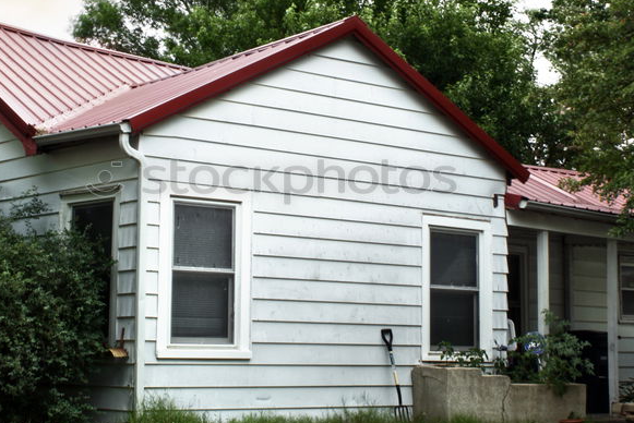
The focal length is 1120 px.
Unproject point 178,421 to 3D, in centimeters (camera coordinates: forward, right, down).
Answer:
(1103, -136, 206)

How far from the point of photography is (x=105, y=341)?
1152 centimetres

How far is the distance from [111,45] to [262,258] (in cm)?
3162

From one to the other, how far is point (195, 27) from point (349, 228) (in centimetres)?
2381

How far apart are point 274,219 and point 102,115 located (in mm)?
2280

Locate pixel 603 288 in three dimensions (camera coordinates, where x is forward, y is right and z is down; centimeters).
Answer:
(2007, 506, 135)

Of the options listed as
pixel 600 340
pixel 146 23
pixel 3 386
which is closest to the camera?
pixel 3 386

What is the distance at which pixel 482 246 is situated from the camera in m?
14.8

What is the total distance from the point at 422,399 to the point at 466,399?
523 millimetres

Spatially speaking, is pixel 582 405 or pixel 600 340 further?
pixel 600 340

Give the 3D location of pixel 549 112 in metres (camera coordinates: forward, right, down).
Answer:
(19.55, 4.01, -1.71)

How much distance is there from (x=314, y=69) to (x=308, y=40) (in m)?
0.40

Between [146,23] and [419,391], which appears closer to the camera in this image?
[419,391]

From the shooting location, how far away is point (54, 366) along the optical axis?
11049mm

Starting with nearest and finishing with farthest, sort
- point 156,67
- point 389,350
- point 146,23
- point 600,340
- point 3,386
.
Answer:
point 3,386 < point 389,350 < point 156,67 < point 600,340 < point 146,23

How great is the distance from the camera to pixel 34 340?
1077 centimetres

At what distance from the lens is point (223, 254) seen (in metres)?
12.2

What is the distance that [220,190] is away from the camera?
478 inches

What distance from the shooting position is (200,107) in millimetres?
12082

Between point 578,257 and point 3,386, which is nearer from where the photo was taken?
point 3,386

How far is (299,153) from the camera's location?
13.0 metres

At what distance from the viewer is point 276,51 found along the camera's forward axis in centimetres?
1280

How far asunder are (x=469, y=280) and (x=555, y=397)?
5.91ft
